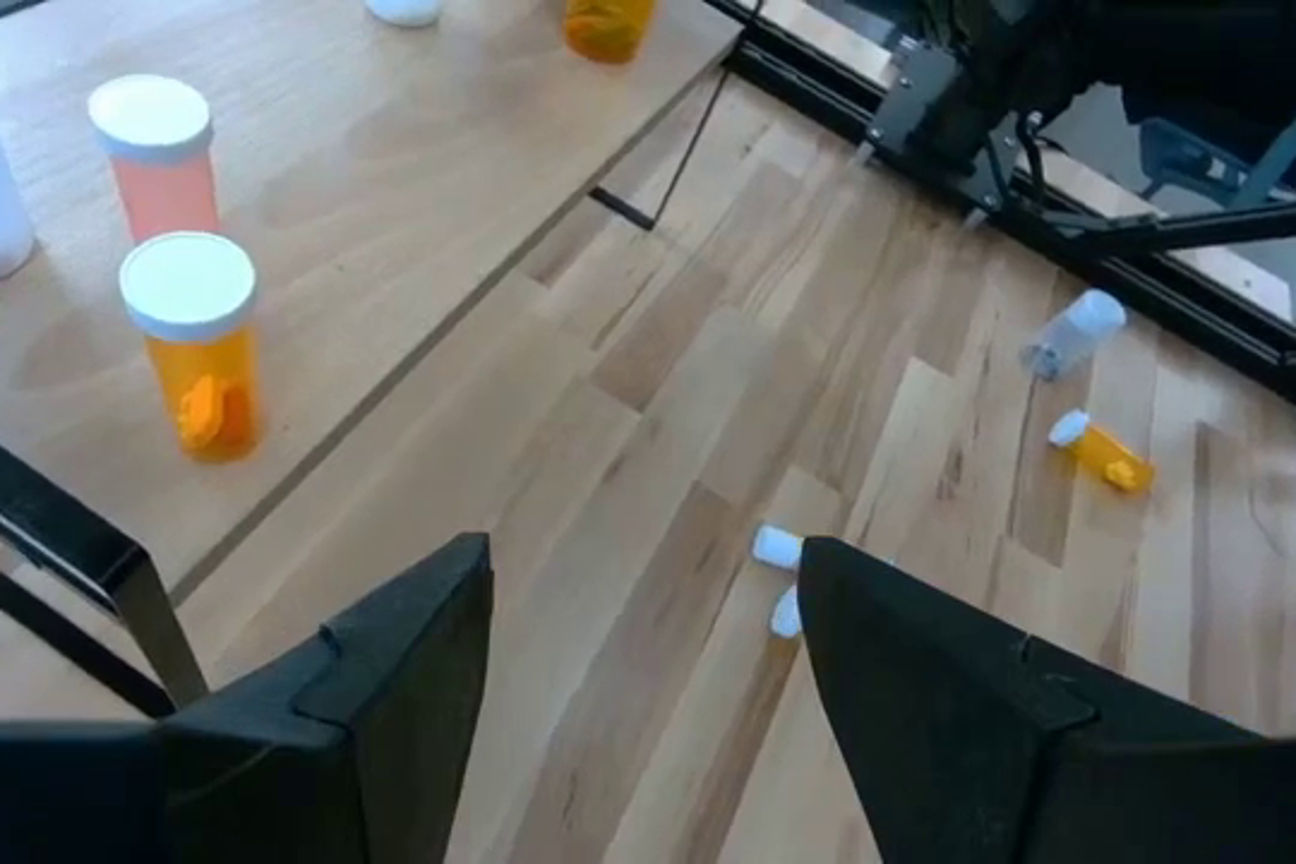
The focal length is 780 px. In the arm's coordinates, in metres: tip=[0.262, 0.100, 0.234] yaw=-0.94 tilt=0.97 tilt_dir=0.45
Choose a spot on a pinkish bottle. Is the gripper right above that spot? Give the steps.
Pinkish bottle: pixel (150, 116)
Where the gripper would land: (453, 828)
Error right in the picture ≈ -0.111 m
Error up in the picture ≈ 0.122 m
Picture right, in the arm's axes = (cos(yaw), sin(yaw)) = (cos(-0.94), sin(-0.94)) = (0.590, -0.808)
Picture up, in the arm's axes = (-sin(yaw), cos(yaw)) = (0.808, 0.590)
Move = error right × picture right + error up × picture up = -0.111 × (0.590, -0.808) + 0.122 × (0.808, 0.590) = (0.033, 0.162) m
New position = tip + move = (0.262, 0.100) + (0.033, 0.162) = (0.295, 0.262) m
Length of the move = √(0.033² + 0.162²) = 0.165 m
Lined up (within 0.02 m)? 0.165 ≥ 0.02, so no
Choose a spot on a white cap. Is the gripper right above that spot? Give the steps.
White cap: pixel (188, 274)
Where the gripper would land: (453, 828)
Error right in the picture ≈ -0.088 m
Error up in the picture ≈ 0.074 m
Picture right, in the arm's axes = (cos(yaw), sin(yaw)) = (cos(-0.94), sin(-0.94)) = (0.590, -0.808)
Picture up, in the arm's axes = (-sin(yaw), cos(yaw)) = (0.808, 0.590)
Move = error right × picture right + error up × picture up = -0.088 × (0.590, -0.808) + 0.074 × (0.808, 0.590) = (0.008, 0.115) m
New position = tip + move = (0.262, 0.100) + (0.008, 0.115) = (0.270, 0.215) m
Length of the move = √(0.008² + 0.115²) = 0.115 m
Lined up (within 0.02 m)? 0.115 ≥ 0.02, so no
